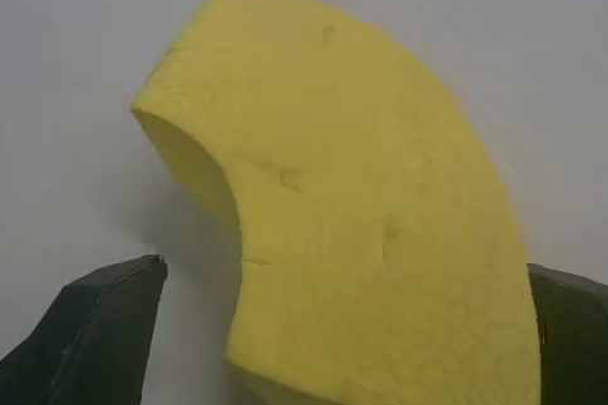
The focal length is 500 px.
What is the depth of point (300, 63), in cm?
9.5
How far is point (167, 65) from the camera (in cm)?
10.0
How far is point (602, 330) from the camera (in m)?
0.07
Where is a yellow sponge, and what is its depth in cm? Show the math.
Position in the image: (379, 270)
Edge pixels: (242, 281), (502, 182)
Size in the image = sqrt((502 - 242)^2 + (281 - 182)^2) = 278 px
Actual size ≈ 4.5 cm
Distance = focal length * actual size / size in the image = 500 * 4.5 / 278 = 8.1 cm
